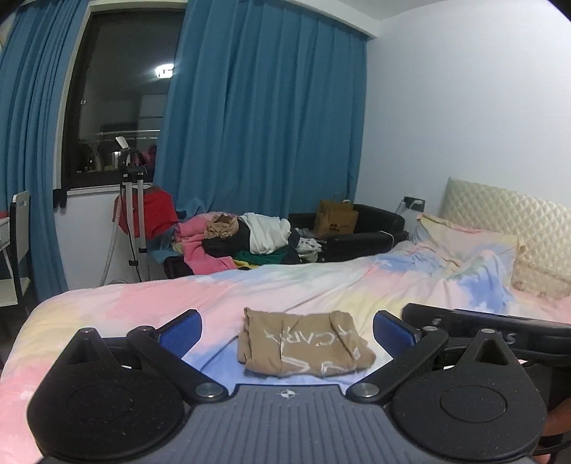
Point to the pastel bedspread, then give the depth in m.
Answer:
143,303, 0.65 m
